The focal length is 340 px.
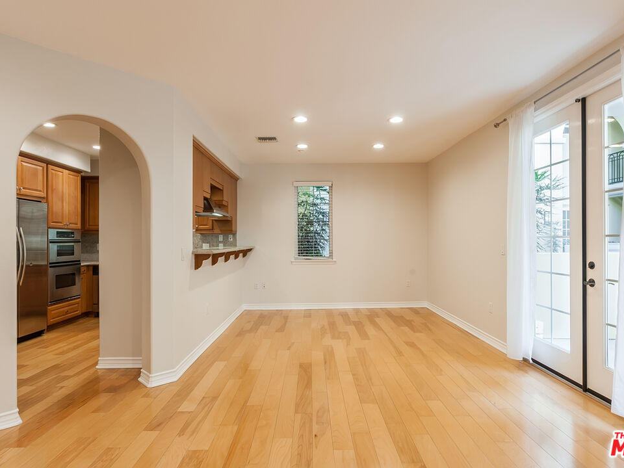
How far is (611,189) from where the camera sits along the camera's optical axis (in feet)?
8.33

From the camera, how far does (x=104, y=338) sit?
11.0 feet

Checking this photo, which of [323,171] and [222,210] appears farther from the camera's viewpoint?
[323,171]

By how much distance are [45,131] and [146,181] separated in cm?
259

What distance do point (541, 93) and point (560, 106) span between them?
29 centimetres

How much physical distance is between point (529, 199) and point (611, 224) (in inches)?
31.7

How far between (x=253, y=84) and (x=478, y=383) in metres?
3.28

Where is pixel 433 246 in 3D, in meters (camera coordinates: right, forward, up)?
(2.13, 5.98, -0.22)

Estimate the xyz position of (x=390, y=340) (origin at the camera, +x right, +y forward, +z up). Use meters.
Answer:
(0.97, 4.24, -1.32)

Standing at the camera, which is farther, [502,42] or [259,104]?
[259,104]

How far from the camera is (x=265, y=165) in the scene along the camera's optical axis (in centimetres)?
624

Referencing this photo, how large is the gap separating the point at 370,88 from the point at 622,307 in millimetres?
2519

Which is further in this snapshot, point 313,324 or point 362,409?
point 313,324

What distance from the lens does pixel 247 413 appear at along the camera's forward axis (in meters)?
2.46

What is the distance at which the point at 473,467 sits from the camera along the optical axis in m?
1.84

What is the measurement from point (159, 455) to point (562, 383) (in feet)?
10.4

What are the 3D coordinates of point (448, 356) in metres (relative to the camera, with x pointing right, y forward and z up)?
(1.47, 3.66, -1.31)

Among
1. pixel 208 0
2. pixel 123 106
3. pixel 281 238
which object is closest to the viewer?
pixel 208 0

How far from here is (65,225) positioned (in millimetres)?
5076

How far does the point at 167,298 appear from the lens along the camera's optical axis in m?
3.03

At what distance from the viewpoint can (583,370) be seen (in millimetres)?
2763

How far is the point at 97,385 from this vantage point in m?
2.93

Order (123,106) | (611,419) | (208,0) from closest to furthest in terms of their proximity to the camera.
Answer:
(208,0), (611,419), (123,106)
